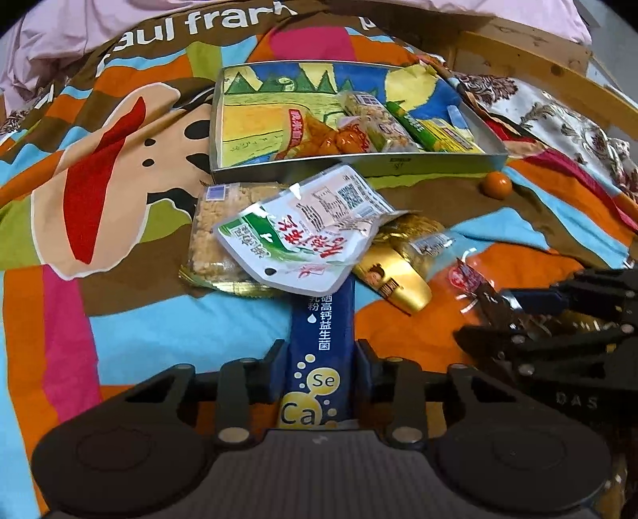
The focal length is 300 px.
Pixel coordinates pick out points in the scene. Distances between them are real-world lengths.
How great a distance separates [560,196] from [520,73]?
1.225 ft

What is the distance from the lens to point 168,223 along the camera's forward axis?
209 mm

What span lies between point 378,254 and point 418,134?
0.720 feet

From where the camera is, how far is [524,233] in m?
0.217

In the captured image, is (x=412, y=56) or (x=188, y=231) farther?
(x=412, y=56)

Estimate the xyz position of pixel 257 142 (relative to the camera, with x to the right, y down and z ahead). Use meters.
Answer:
(-0.071, -0.150, 0.299)

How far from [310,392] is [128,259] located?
153 millimetres

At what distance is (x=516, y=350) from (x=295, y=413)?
11.0 centimetres

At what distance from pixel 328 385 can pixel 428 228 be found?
6.22 inches

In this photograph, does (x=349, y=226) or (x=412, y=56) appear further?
(x=412, y=56)

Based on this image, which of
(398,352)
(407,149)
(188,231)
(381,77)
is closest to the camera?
(398,352)

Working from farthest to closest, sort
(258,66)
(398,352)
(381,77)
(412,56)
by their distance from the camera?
(412,56)
(381,77)
(258,66)
(398,352)

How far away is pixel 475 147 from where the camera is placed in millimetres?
316

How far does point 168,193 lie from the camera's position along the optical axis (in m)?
0.236

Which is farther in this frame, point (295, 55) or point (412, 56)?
point (412, 56)

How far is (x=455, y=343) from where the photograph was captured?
162mm

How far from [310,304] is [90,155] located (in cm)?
26.7

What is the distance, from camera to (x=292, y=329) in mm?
151

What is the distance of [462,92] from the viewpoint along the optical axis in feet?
1.265

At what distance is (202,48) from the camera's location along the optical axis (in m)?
0.326

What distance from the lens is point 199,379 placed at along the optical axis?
91mm

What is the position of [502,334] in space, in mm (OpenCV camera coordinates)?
(96, 30, 134)

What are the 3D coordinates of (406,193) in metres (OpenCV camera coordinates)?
(0.080, -0.080, 0.265)
